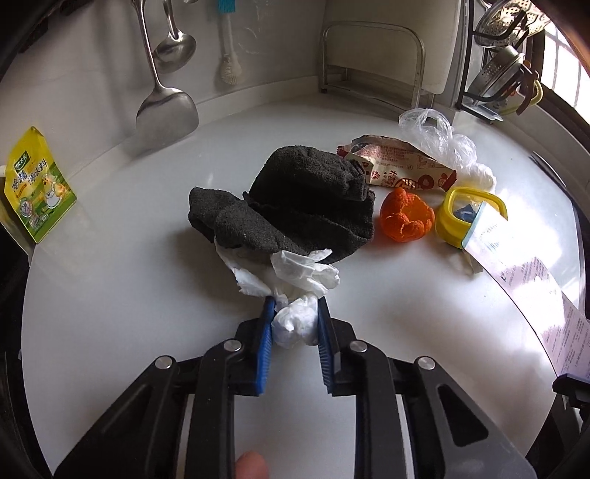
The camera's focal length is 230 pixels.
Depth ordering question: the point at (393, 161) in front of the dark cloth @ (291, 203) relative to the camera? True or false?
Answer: false
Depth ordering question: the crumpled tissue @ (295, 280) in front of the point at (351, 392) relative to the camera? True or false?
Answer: false
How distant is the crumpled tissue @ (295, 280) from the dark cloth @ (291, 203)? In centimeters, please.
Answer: 5 centimeters
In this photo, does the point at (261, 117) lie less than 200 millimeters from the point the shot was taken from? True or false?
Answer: false
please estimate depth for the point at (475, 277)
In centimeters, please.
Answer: 13 centimeters
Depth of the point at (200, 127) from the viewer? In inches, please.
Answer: 13 inches
